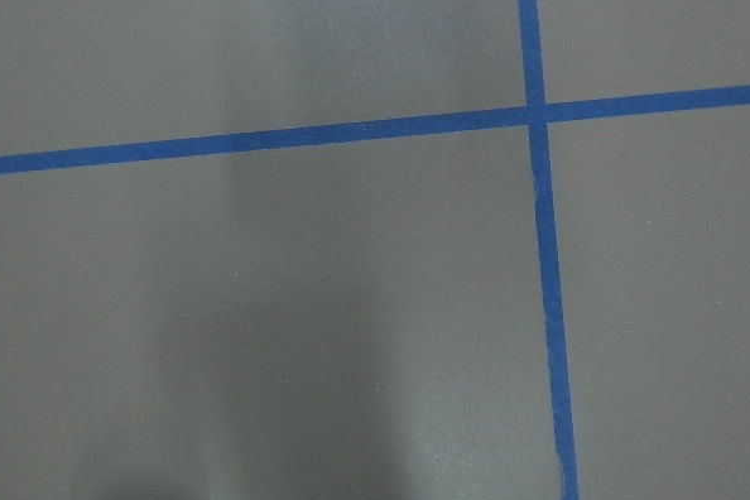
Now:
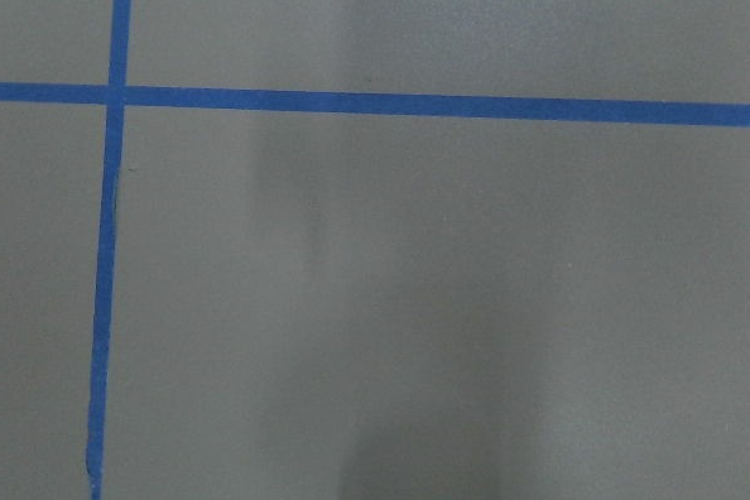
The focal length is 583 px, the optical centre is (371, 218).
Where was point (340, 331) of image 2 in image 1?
[55, 362]
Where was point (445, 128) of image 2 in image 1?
[120, 172]
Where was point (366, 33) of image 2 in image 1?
[44, 99]
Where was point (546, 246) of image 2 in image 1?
[217, 262]
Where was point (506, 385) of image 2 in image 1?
[202, 386]
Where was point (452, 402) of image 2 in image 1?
[159, 408]
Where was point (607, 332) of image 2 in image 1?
[277, 326]
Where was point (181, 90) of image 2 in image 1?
out of view
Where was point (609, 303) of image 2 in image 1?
[274, 302]
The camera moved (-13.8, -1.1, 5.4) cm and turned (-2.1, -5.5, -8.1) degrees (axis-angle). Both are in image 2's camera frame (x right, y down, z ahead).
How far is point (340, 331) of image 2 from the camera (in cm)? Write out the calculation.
Same point in image 1: (55, 362)
Lens distortion: small
Corrected for the turn = (55, 362) rotated by (2.1, 5.5, 8.1) degrees = (111, 294)
Shift in x = 111 − 340 = -229 px
Pixels from centre = 111 − 371 = -260 px
Depth = (focal length × move right − pixels from centre × move ahead) / shift = (583 × (-13.8) − (-260) × 5.4) / (-229) = (-8045.4 − (-1404)) / (-229) = -6641.4 / (-229) = 29.0 cm
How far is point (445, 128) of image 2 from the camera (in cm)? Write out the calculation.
Same point in image 1: (120, 172)
Lens distortion: small
Corrected for the turn = (120, 172) rotated by (2.1, 5.5, 8.1) degrees = (193, 122)
Shift in x = 193 − 445 = -252 px
Pixels from centre = 193 − 371 = -178 px
Depth = (focal length × move right − pixels from centre × move ahead) / shift = (583 × (-13.8) − (-178) × 5.4) / (-252) = (-8045.4 − (-961.2)) / (-252) = -7084.2 / (-252) = 28.1 cm
